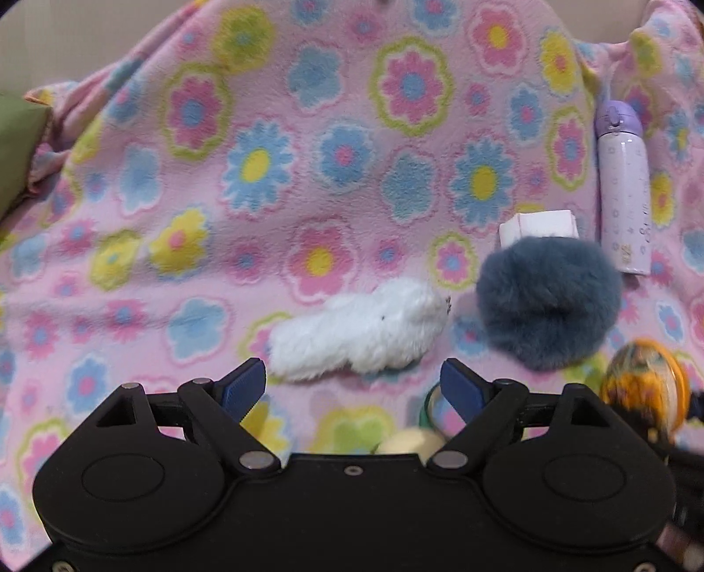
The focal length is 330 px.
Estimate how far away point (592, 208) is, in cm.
27.4
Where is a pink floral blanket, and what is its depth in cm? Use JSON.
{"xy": [264, 176], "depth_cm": 23.7}
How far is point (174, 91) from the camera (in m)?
0.201
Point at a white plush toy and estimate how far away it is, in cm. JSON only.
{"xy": [361, 330], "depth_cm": 18.6}
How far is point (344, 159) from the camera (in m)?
0.238
